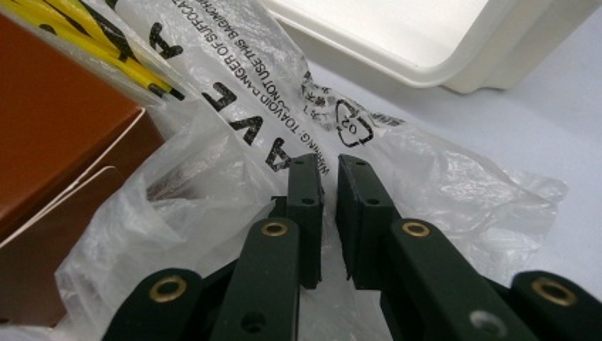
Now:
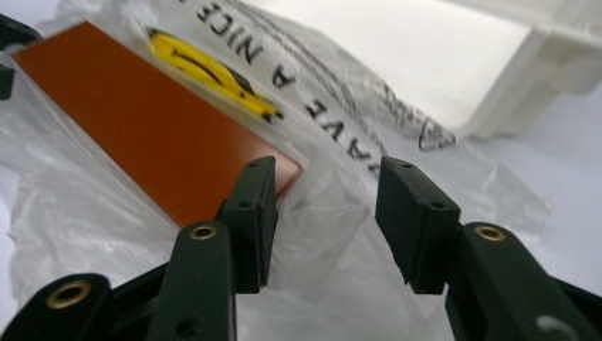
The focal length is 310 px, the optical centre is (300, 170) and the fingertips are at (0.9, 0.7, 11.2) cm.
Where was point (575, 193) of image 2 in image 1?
[586, 170]
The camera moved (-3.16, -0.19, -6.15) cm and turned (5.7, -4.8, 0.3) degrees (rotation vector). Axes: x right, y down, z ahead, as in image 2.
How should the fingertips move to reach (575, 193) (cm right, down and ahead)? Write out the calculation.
Match in image 1: (586, 170)
Lens distortion: small
Corrected for the turn = (586, 170) rotated by (-5.7, 4.8, -0.3) degrees = (640, 201)
Disparity in x = 640 - 575 = 65 px
Pixels from centre = 640 - 300 = 340 px
Depth = (focal length * move right - pixels from centre * move ahead) / disparity = (310 * (-3.16) - 340 * (-6.15)) / 65 = (-979.6 - (-2091)) / 65 = 1111.4 / 65 = 17.1 cm
Right of the camera: about 15.4 cm
Down from the camera: about 1.3 cm
Offset = (right, down, depth) - fingertips = (15.4, 1.3, 17.1) - (0.9, 0.7, 11.2) = (14.5, 0.6, 5.9) cm
Would the fingertips close on that exact spot? no
